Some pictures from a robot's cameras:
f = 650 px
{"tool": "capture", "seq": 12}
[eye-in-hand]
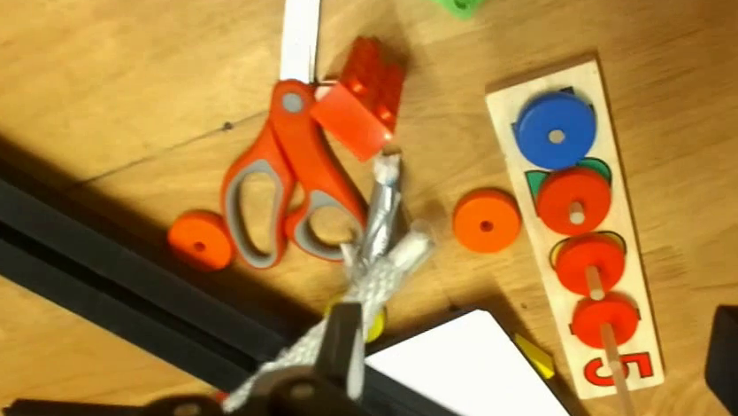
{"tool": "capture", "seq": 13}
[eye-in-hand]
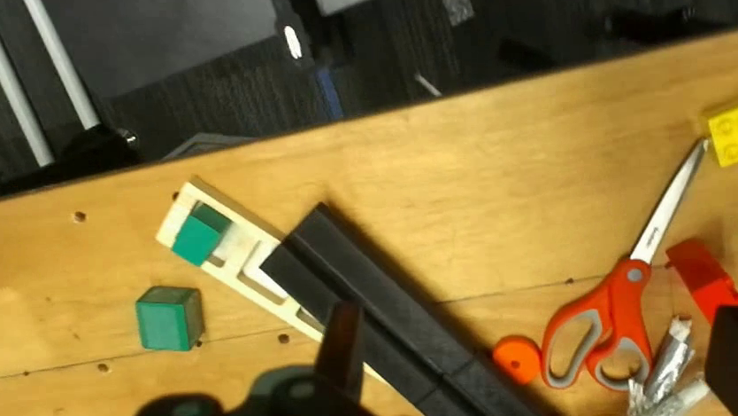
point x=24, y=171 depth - 164 centimeters
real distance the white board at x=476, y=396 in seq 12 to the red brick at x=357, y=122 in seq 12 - 21 centimeters
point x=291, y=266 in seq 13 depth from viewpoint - 47 centimeters
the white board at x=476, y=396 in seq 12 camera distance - 40 centimeters
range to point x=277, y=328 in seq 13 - 52 centimeters
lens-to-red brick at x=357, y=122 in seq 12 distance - 27 centimeters
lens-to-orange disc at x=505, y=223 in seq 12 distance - 34 centimeters
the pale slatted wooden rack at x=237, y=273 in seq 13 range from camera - 50 centimeters
